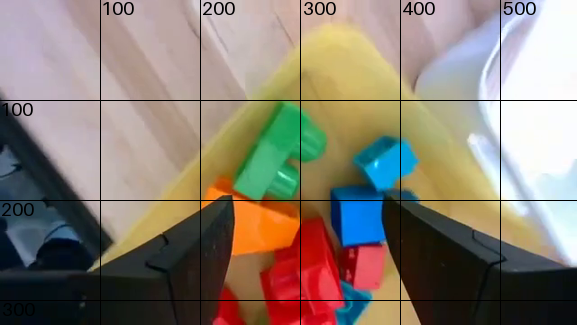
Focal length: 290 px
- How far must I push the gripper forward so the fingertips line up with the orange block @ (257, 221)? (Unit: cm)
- 6.6 cm
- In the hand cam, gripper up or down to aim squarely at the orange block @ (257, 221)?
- down
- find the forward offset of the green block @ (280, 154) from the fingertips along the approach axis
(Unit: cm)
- 7.5 cm
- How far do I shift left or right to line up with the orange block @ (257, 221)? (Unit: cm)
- left: 3.0 cm
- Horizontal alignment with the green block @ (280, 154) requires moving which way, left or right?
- left
